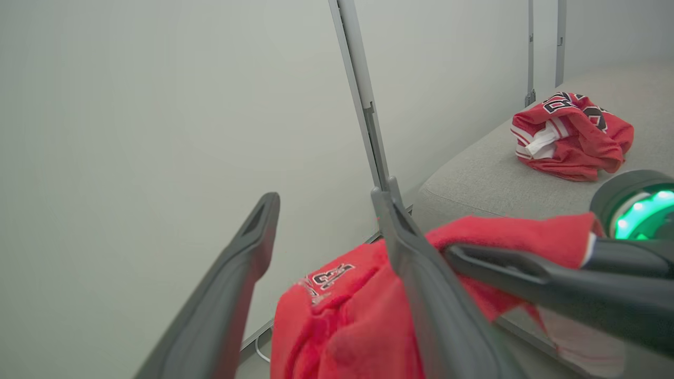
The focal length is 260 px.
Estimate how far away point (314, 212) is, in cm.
73.1
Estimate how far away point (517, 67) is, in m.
1.229
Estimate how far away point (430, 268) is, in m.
0.071
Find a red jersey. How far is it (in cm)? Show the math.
Pixel: (572, 137)
Edge pixels: (557, 176), (583, 95)
Size in the image = sqrt((583 - 557)^2 + (176 - 95)^2) = 85 px
Physical size ≈ 14.4 cm
Distance from the camera = focal length * physical size / size in the image = 260 * 14.4 / 85 = 44.0 cm
